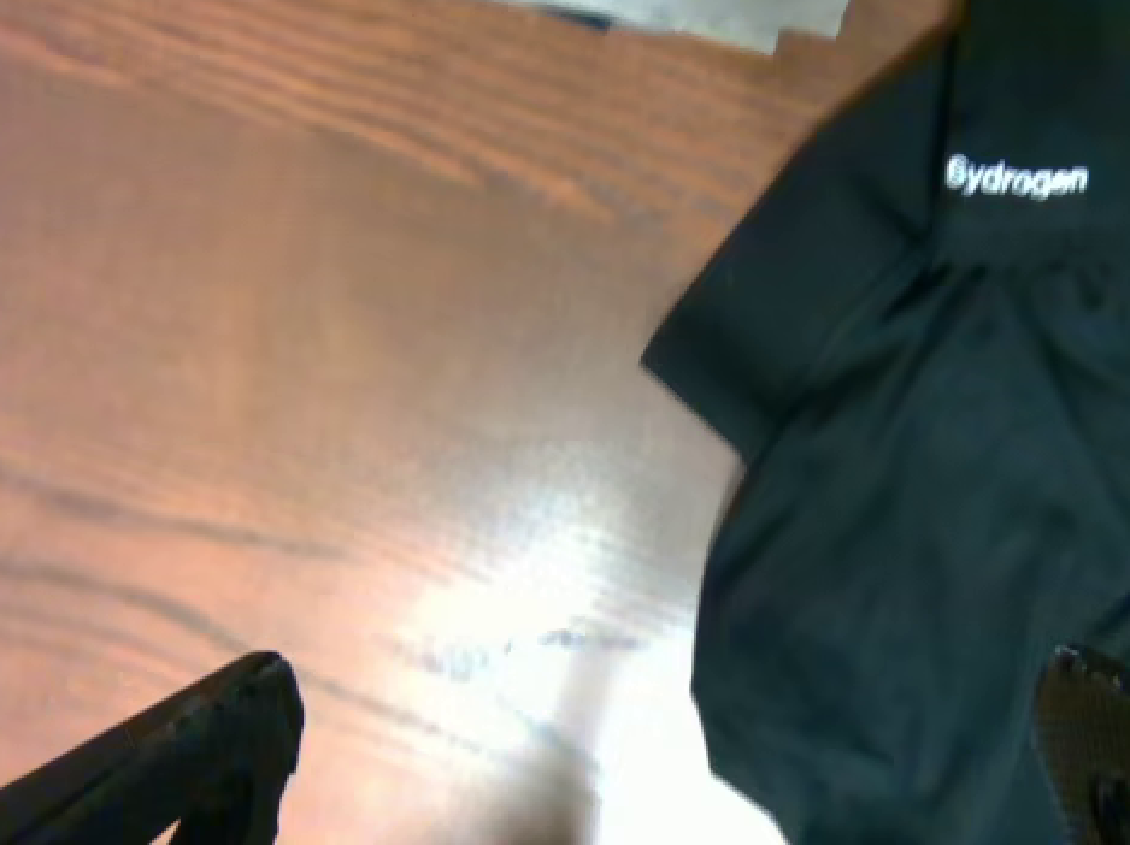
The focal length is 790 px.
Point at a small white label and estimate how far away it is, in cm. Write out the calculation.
Location: (1039, 184)
Opposite edges: (945, 174), (1084, 187)
Apparent size = sqrt((1084 - 945)^2 + (187 - 174)^2) = 140 px
Real size: about 5.0 cm
Depth = focal length * real size / apparent size = 790 * 5.0 / 140 = 28.2 cm
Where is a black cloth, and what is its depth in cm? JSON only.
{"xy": [1061, 383], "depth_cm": 32.7}
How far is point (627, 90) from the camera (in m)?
0.333
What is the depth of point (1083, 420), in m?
0.330
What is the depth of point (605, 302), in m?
0.345
